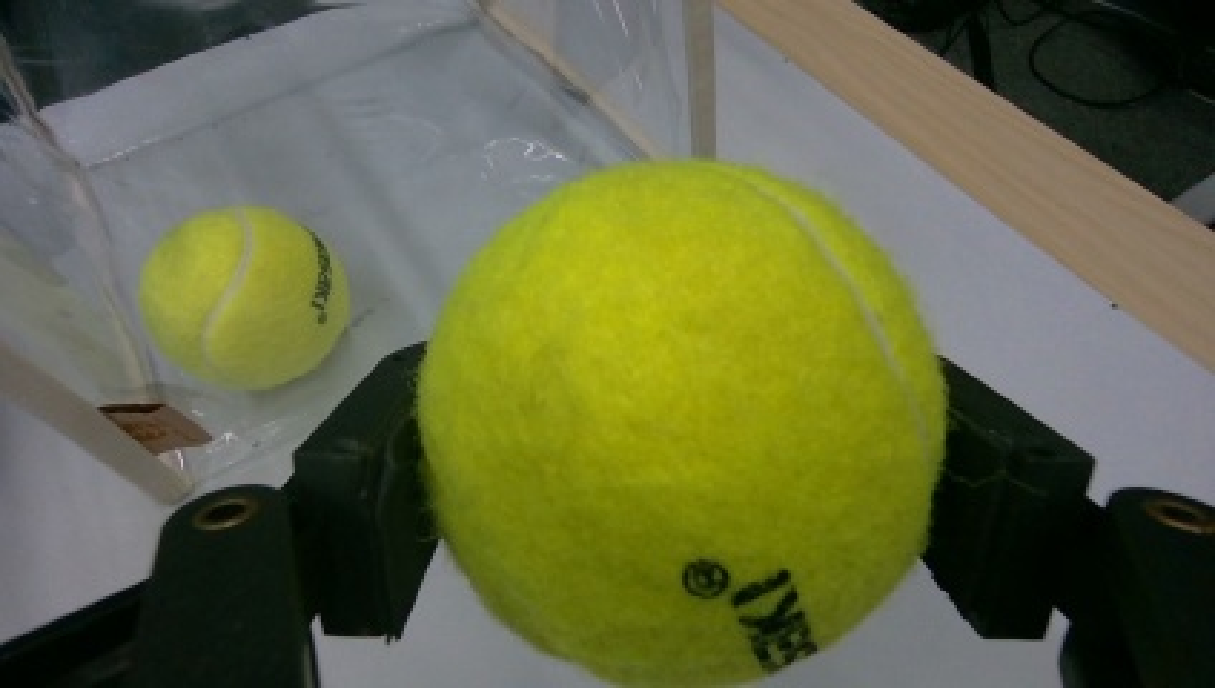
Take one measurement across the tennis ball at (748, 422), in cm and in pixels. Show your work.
Actual span: about 6.0 cm
Opposite edges: (419, 422), (944, 422)
Span in pixels = 944 - 419 = 525 px
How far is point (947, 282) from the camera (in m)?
0.26
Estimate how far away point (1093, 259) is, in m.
0.29
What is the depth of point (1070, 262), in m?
0.29
